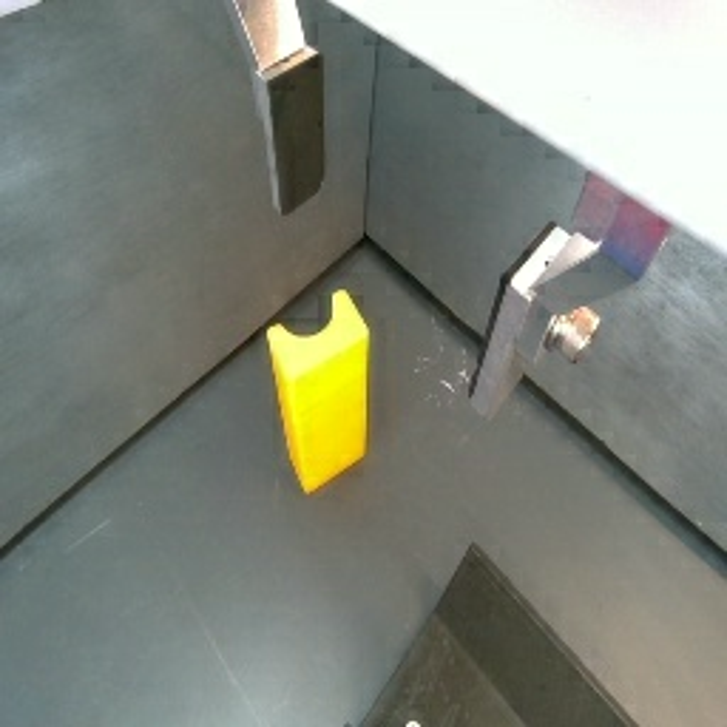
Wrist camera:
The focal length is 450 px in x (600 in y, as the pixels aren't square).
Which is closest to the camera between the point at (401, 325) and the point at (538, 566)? the point at (538, 566)
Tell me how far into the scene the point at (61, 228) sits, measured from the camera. approximately 0.287 metres
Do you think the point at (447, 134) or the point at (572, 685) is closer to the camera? the point at (572, 685)
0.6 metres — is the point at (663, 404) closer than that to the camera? yep
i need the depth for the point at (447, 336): approximately 0.365 metres
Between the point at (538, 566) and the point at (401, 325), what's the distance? approximately 0.170 metres
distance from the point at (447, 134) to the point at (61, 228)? approximately 0.293 metres
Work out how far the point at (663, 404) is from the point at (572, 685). approximately 0.155 metres
